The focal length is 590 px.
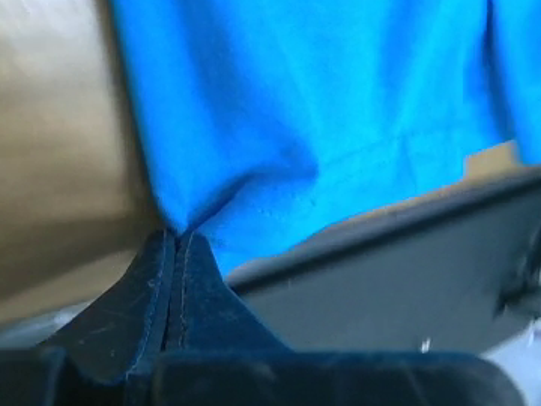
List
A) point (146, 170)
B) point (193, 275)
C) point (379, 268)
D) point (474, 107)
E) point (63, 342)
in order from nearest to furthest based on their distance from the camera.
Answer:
point (63, 342) < point (193, 275) < point (146, 170) < point (474, 107) < point (379, 268)

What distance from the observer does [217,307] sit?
0.096 metres

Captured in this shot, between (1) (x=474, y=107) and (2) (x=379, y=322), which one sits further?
(2) (x=379, y=322)

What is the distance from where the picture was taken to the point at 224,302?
97 millimetres

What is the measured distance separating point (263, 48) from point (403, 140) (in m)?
0.070

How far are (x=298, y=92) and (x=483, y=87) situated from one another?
0.088 metres

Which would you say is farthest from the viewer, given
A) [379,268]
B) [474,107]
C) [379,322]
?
[379,322]

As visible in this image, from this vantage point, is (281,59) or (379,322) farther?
(379,322)

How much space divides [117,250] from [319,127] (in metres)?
0.061

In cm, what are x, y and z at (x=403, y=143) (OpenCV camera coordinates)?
(3.9, -1.8, 18.0)

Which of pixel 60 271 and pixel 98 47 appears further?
pixel 60 271

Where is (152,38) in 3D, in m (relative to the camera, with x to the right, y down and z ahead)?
(-0.024, -0.034, 0.117)

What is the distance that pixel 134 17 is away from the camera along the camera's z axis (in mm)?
114

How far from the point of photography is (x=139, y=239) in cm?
15.5

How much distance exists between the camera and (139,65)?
12.0 cm

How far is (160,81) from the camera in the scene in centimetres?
12.3

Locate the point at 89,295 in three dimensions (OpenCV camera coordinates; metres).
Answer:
(-0.049, 0.025, 0.154)

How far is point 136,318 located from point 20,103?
0.174ft

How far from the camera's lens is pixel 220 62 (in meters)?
0.123

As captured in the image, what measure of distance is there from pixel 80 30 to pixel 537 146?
0.169 m

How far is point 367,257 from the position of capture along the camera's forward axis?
0.731ft

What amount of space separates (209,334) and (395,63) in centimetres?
10.0

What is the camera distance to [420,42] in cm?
15.5
